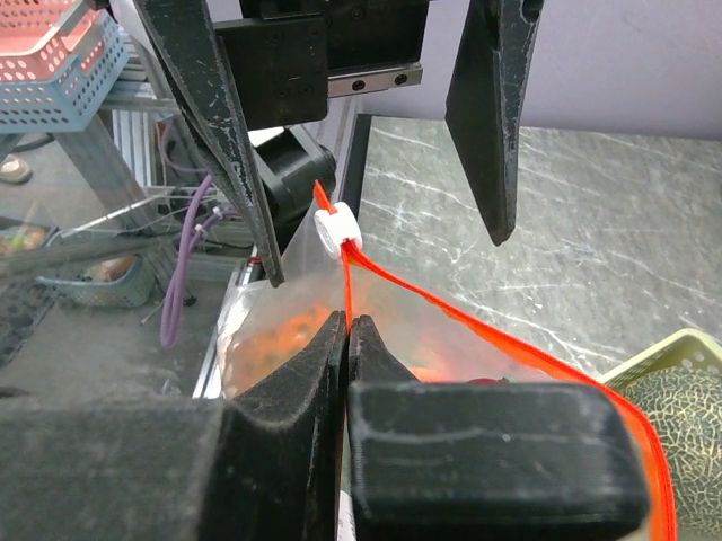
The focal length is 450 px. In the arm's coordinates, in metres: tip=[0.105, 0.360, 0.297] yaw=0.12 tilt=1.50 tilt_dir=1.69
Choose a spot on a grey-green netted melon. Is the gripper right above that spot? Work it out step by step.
Grey-green netted melon: at (680, 399)
Going straight down, the gripper lands at: (361, 477)
Gap right in the image ~ 0.227 m
Gap up in the image ~ 0.032 m
Image right, in the arm's axes = (cos(yaw), sin(yaw)) = (cos(0.12), sin(0.12)) = (0.993, 0.120)
Image up, in the arm's axes = (-sin(yaw), cos(yaw)) = (-0.120, 0.993)
Move = gap right * image right + gap up * image up = 0.227 * (0.993, 0.120) + 0.032 * (-0.120, 0.993) = (0.222, 0.059) m
Goal = tip + move = (0.105, 0.360) + (0.222, 0.059) = (0.327, 0.419) m
Length of the move = sqrt(0.222**2 + 0.059**2) = 0.230 m
Lined up (within 0.02 m)? 0.230 >= 0.02, so no
